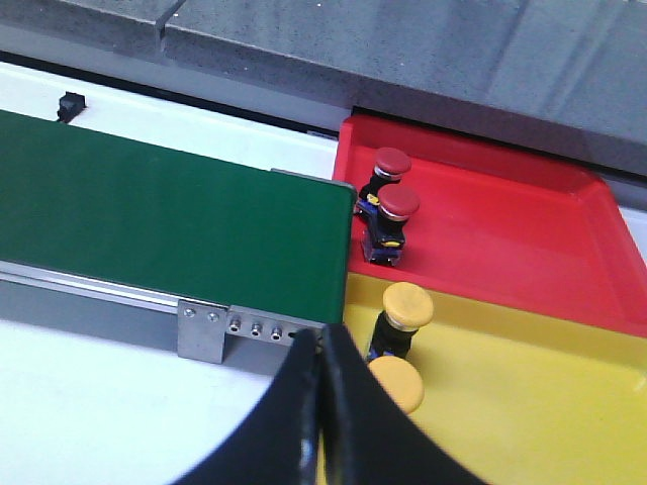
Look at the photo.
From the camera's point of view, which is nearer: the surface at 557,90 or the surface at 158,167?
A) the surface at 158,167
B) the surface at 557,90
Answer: A
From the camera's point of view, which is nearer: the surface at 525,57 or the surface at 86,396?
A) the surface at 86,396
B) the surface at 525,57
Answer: A
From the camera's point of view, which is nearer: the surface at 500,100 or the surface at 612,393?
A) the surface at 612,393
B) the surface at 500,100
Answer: A
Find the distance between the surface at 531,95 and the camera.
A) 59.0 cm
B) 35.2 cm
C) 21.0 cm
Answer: A
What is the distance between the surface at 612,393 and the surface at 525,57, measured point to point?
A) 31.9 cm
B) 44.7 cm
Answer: B
